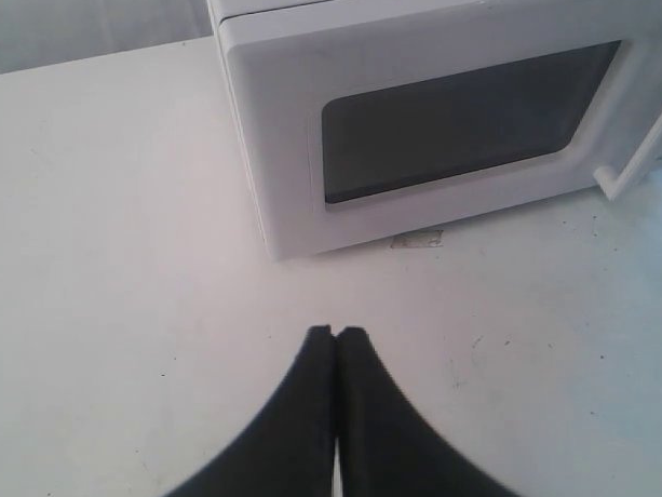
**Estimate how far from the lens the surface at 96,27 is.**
0.719m

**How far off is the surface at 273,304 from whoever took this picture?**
0.485m

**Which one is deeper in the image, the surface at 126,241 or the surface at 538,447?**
the surface at 126,241

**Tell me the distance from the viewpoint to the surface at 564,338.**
0.464m

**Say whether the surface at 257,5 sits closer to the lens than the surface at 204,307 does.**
yes

